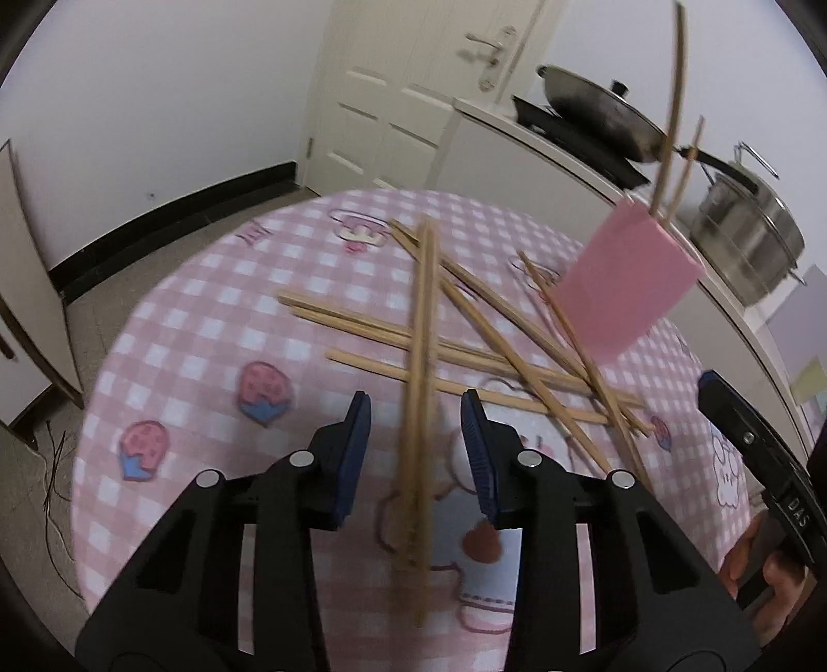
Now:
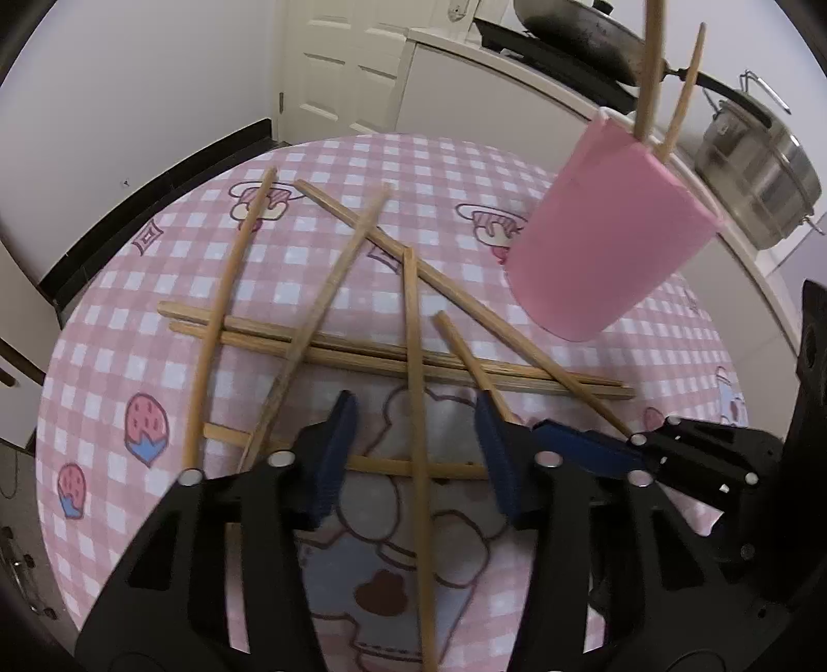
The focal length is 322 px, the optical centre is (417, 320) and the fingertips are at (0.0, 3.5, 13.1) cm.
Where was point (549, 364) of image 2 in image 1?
[586, 374]
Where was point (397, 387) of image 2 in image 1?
[487, 379]
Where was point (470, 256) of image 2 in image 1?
[524, 296]
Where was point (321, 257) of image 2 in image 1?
[419, 280]
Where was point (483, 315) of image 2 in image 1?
[542, 337]
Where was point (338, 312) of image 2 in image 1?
[438, 321]
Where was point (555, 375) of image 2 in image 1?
[591, 384]
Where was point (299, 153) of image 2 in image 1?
[382, 196]
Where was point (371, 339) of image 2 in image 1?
[464, 343]
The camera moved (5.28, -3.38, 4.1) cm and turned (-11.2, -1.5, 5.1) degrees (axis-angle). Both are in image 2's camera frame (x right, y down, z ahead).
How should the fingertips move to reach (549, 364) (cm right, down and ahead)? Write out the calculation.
Match in image 1: (586, 374)
Lens distortion: large, but it mostly cancels out here
With the camera's turn undone = (586, 374) rotated by (11.2, 1.5, -5.1) degrees = (597, 295)
Disparity in y = 295 - 364 = -69 px
Pixels from centre = 295 - 320 = -25 px
Depth = (focal length × move down - pixels from centre × move ahead) / disparity = (322 × (-3.38) - (-25) × 4.1) / (-69) = (-1088.36 - (-102.5)) / (-69) = -985.86 / (-69) = 14.3 cm
Right of the camera ≈ 6.3 cm
Down from the camera ≈ 2.1 cm
From the fingertips = (right, down, depth) - fingertips = (6.3, 2.1, 14.3) - (0.0, 3.5, 13.1) = (6.3, -1.4, 1.2) cm
Is that point where the fingertips would close? no
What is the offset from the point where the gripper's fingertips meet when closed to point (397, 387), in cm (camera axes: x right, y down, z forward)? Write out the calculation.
Match in image 1: (487, 379)
Lens distortion: small
With the camera's turn undone = (487, 379) rotated by (11.2, 1.5, -5.1) degrees = (497, 309)
Disparity in x = 497 - 397 = 100 px
Pixels from centre = 497 - 417 = 80 px
Depth = (focal length × move right - pixels from centre × move ahead) / disparity = (322 × 5.28 - 80 × 4.1) / 100 = (1700.16 - 328) / 100 = 1372.16 / 100 = 13.7 cm
Right of the camera = (x - centre x) × depth / focal length = (397 - 417) × 13.7 / 322 = -0.9 cm
Down from the camera = (y - centre y) × depth / focal length = (387 - 320) × 13.7 / 322 = 2.9 cm
From the fingertips = (right, down, depth) - fingertips = (-0.9, 2.9, 13.7) - (0.0, 3.5, 13.1) = (-0.9, -0.6, 0.6) cm
Is that point where the fingertips would close? maybe
